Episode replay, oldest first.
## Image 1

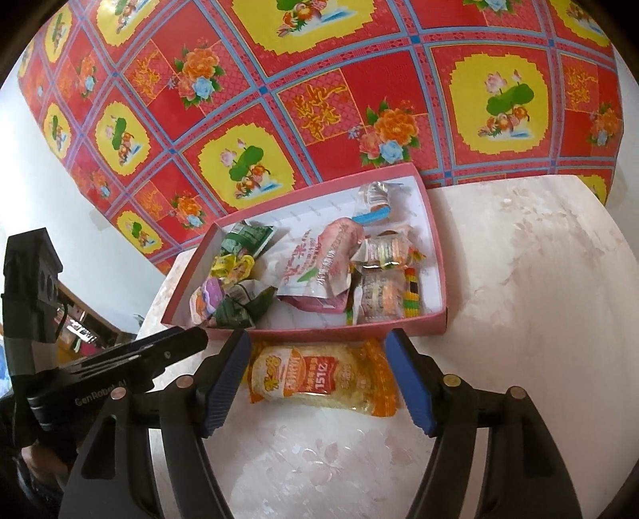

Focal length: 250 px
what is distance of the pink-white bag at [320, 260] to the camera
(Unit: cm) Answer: ~18.0 centimetres.
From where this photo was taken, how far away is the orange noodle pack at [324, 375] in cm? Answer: ~14.0 centimetres.
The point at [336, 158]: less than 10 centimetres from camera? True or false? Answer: False.
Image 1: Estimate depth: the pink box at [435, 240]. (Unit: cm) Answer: ~16.2 centimetres.
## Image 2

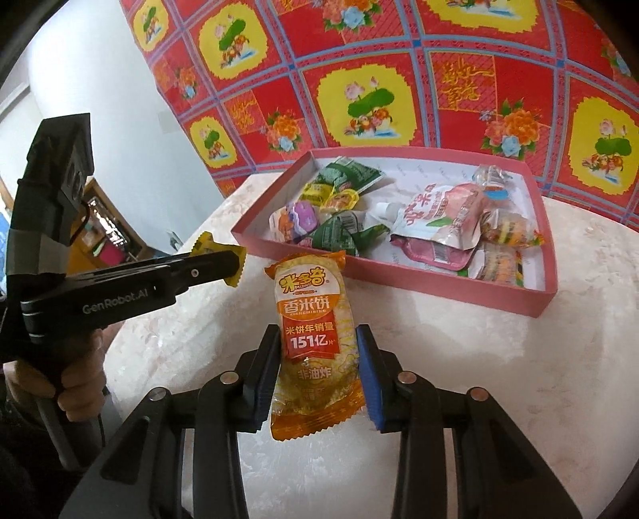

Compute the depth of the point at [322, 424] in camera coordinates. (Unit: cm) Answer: ~9.2 centimetres.
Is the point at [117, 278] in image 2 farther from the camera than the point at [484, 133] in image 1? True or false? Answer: False.
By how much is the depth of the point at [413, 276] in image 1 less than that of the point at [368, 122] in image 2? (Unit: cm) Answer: 7.8 centimetres.
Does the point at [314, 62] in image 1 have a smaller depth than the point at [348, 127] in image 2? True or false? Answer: True.
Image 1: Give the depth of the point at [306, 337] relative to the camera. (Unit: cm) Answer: ~16.1 centimetres.
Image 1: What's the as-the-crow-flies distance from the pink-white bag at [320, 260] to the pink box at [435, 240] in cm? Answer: ~8.6 centimetres.
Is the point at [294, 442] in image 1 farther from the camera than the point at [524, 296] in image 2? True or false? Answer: True.
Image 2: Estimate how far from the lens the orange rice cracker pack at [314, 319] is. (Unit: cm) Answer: ~11.6 centimetres.
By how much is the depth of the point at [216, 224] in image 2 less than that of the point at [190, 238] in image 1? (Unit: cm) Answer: 6.0 centimetres.
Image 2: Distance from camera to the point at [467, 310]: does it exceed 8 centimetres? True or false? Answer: True.
